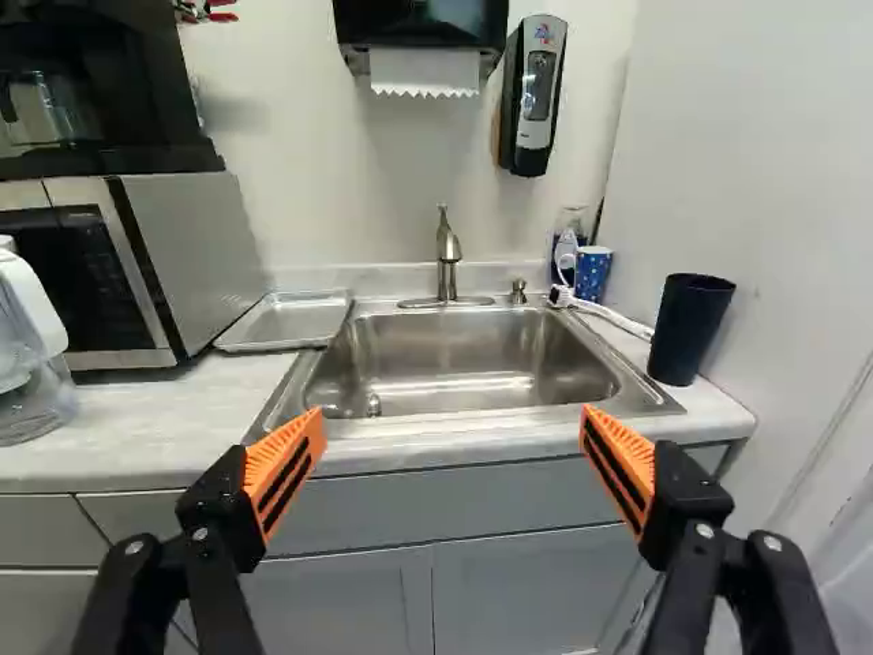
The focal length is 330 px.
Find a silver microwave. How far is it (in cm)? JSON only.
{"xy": [146, 262], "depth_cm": 48.2}
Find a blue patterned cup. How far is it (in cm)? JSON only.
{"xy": [592, 258], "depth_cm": 79.1}
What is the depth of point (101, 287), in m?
0.47
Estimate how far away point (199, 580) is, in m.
0.09
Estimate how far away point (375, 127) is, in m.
0.78
